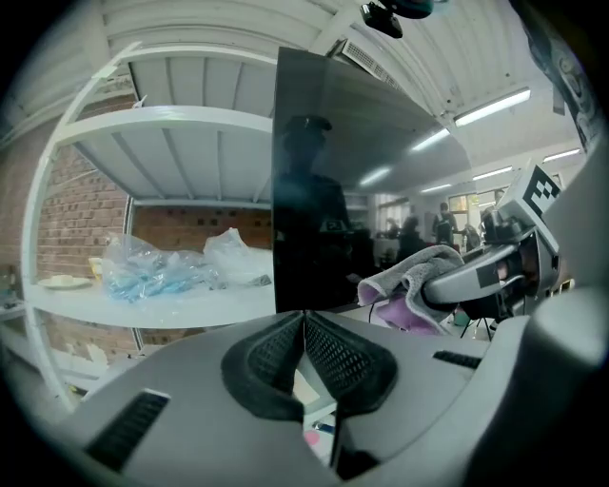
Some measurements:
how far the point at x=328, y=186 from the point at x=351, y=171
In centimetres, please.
5.7 centimetres
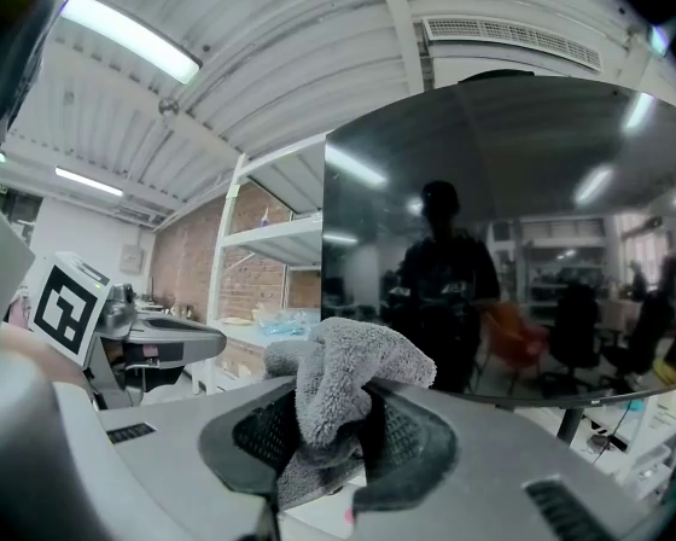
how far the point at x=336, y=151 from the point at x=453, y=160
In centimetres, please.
32.6 centimetres
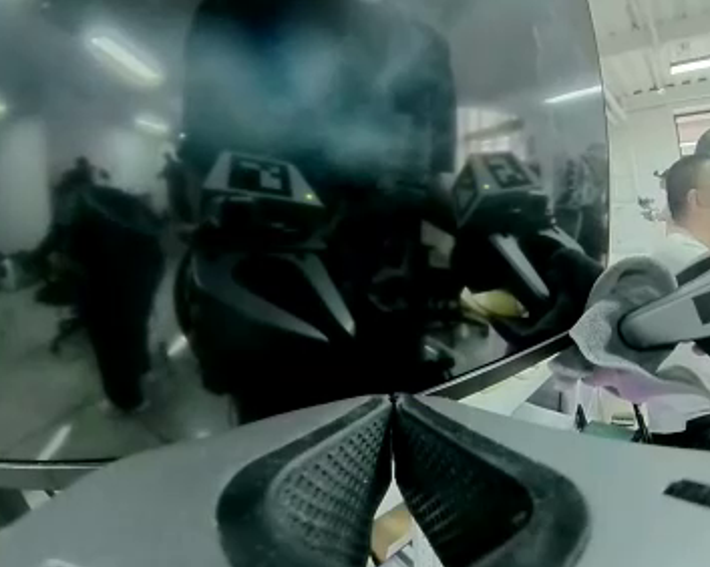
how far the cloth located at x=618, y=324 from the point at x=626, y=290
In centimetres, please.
2.7 centimetres
